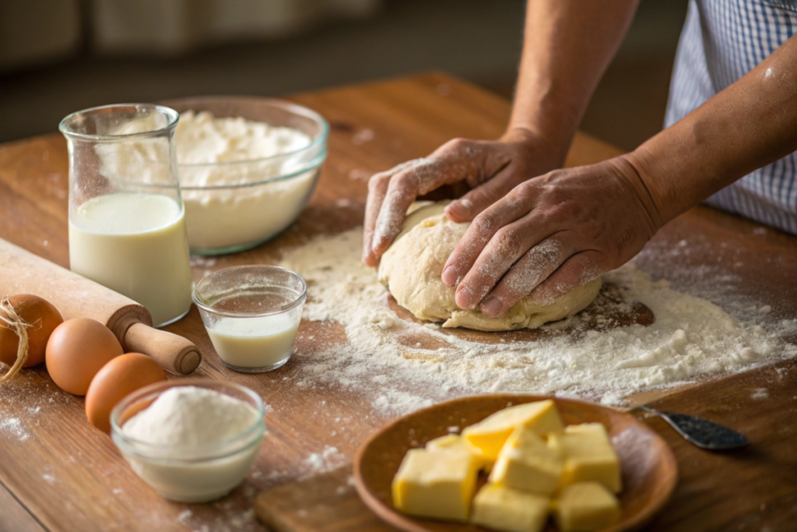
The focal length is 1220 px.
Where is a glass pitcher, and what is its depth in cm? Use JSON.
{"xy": [128, 206], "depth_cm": 97.4}
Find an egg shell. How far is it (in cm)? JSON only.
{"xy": [119, 385], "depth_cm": 82.9}
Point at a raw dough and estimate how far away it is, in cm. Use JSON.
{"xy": [438, 298], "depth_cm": 98.5}
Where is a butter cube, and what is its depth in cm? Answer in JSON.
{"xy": [507, 424], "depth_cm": 77.4}
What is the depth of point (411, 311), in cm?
101.1
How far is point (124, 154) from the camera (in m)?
0.945
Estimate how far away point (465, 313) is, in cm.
98.1
